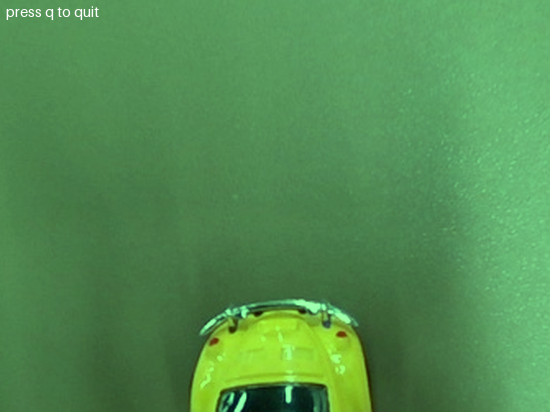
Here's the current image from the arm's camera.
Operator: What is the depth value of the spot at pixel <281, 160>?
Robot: 6.8 inches
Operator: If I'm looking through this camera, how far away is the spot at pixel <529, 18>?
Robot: 6.4 inches
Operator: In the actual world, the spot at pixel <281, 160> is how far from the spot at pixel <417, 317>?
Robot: 2.2 inches
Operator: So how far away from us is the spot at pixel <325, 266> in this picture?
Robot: 6.6 inches
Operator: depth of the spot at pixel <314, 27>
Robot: 6.8 inches
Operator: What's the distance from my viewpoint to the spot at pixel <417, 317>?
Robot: 6.4 inches
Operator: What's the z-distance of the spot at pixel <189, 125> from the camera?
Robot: 7.0 inches
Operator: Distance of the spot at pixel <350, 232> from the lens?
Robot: 6.6 inches
